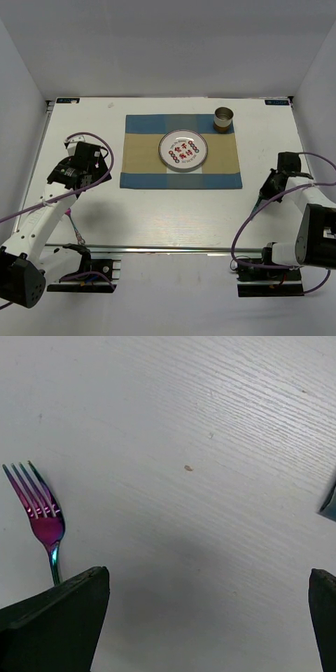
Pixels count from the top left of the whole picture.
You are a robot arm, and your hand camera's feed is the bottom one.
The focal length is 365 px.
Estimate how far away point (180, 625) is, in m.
0.298
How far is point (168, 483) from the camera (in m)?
0.277
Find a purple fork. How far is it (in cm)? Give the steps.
Location: (45, 518)
Endpoints: (31, 524), (61, 511)
Apparent size = sqrt((61 - 31)^2 + (524 - 511)^2) = 33 px
True size ≈ 2.6 cm
Depth = focal length * true size / apparent size = 365 * 2.6 / 33 = 28.8 cm
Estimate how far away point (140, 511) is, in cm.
28.1
